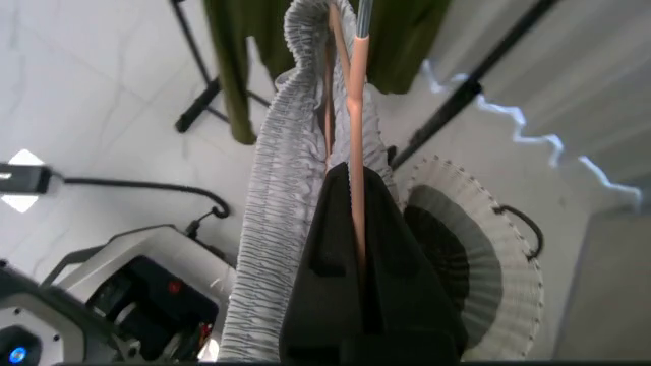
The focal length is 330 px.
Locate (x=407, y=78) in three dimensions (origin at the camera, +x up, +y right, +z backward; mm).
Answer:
(255, 208, -806)

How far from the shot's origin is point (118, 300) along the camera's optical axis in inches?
33.72

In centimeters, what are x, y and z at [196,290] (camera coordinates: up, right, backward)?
(-29.9, -35.0, -90.6)

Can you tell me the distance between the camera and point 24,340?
407 millimetres

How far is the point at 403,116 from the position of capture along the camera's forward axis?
53.42 inches

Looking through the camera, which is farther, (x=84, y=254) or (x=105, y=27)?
(x=105, y=27)

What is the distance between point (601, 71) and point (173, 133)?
1469 mm

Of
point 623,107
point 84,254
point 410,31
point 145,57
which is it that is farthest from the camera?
point 145,57

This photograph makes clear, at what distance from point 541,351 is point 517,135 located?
0.865 m

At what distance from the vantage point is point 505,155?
1404 millimetres

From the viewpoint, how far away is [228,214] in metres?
1.186

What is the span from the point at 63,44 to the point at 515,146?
1909mm

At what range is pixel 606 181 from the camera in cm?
142.8

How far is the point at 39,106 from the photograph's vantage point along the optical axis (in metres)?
1.189

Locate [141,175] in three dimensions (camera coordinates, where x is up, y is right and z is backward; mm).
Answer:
(26, -655, -1182)

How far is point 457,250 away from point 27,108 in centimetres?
160.1

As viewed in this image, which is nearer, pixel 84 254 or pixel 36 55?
pixel 84 254

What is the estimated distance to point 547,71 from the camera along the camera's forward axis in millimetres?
1122

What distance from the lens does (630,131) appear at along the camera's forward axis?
1115 millimetres

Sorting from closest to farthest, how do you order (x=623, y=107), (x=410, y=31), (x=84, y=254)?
(x=410, y=31) < (x=84, y=254) < (x=623, y=107)

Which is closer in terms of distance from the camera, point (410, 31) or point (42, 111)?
point (410, 31)

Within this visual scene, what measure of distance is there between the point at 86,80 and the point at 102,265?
798 millimetres

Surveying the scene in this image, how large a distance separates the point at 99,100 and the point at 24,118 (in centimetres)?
24.9
